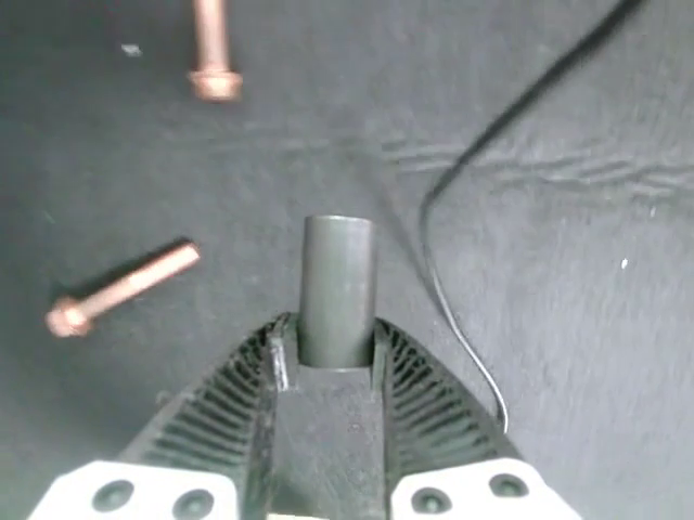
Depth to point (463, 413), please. Point (463, 413) sits about 9.1 centimeters away.
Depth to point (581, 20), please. Point (581, 20) sits about 19.7 centimeters away.
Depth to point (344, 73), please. Point (344, 73) sits about 20.6 centimeters away.
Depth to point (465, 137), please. Point (465, 137) sits about 21.3 centimeters away.
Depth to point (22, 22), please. Point (22, 22) sits about 20.4 centimeters away.
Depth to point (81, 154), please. Point (81, 154) sits about 22.1 centimeters away.
